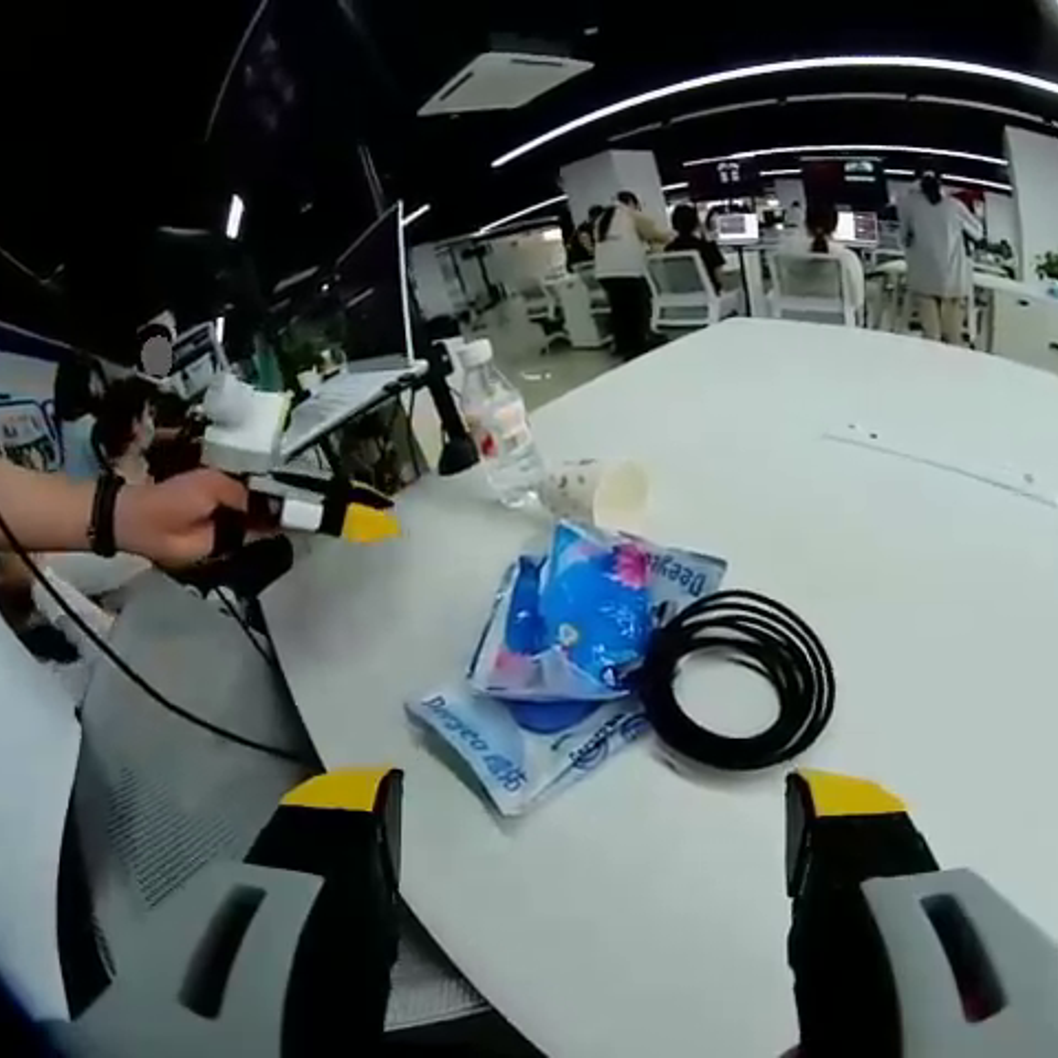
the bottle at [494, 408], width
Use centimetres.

6 centimetres

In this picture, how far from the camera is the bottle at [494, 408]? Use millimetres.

422 millimetres

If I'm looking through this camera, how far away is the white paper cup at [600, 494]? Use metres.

0.37 metres

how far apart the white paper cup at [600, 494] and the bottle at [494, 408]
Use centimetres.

14 centimetres

